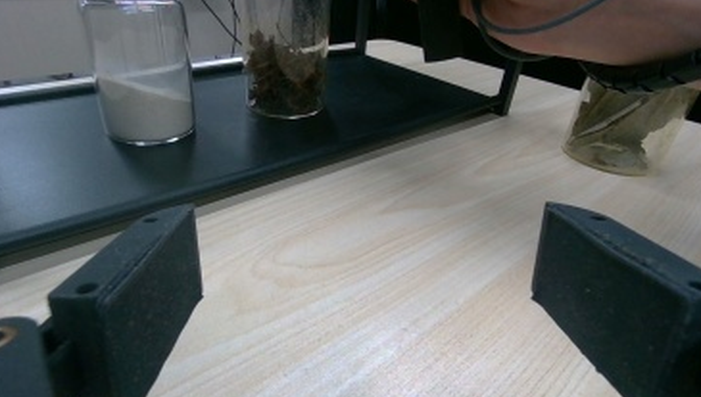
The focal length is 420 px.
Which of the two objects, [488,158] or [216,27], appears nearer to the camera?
[488,158]

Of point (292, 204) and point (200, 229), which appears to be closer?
point (200, 229)

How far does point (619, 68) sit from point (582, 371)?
13.7 cm

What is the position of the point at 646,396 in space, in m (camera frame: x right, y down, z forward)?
(0.049, 0.033, 0.071)

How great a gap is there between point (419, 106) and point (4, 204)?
29.8 cm

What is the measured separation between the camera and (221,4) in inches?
60.11

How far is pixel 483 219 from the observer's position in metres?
0.24

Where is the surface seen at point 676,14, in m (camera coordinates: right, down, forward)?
(0.127, -0.072, 0.166)

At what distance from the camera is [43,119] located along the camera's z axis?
10.96 inches

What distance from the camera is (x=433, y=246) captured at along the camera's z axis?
8.33 inches

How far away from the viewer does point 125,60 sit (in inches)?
9.03

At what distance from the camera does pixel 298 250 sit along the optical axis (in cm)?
20.0

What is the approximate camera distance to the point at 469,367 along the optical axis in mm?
154

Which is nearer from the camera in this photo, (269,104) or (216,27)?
(269,104)

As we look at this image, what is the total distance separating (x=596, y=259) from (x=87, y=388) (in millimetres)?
91

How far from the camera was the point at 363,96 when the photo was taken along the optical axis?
374 millimetres

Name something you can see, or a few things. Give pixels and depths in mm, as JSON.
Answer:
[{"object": "wooden-lidded jar", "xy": [287, 50], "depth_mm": 289}, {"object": "metal-lidded jar", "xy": [137, 70], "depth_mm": 233}]

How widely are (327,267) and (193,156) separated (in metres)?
0.12
